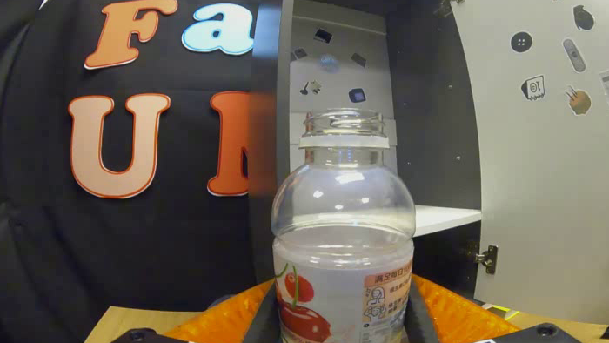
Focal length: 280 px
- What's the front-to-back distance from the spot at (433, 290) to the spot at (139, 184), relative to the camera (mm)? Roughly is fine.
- 502 millimeters
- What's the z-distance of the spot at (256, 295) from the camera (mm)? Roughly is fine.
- 124 millimeters
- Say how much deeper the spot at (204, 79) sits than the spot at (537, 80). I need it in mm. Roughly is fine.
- 402 millimeters
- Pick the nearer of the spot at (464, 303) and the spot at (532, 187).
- the spot at (464, 303)
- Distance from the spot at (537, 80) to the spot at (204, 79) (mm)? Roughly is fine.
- 753 millimeters
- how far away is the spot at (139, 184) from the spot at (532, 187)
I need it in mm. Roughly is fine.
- 813 millimeters
